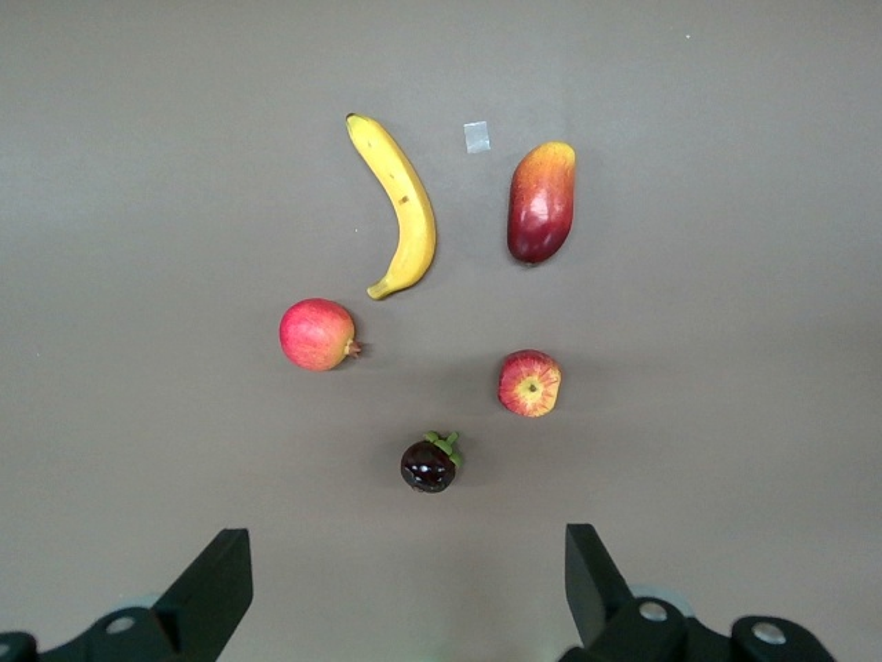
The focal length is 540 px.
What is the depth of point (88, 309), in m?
0.628
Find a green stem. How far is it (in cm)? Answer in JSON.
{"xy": [445, 444], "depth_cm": 59.5}
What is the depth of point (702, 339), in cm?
57.6
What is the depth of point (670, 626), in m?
0.100
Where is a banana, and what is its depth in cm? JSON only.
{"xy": [403, 207], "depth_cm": 54.4}
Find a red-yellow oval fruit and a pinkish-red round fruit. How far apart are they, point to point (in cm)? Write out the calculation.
Red-yellow oval fruit: pixel (540, 203), depth ≈ 50.9 cm
Pinkish-red round fruit: pixel (319, 335), depth ≈ 54.3 cm
Difference in the image plane ≈ 25.3 cm
Depth difference = 54.3 - 50.9 = 3.4 cm
Total distance = sqrt(difference in the image plane^2 + depth difference^2) = sqrt(25.3^2 + 3.4^2) = 25.5 cm
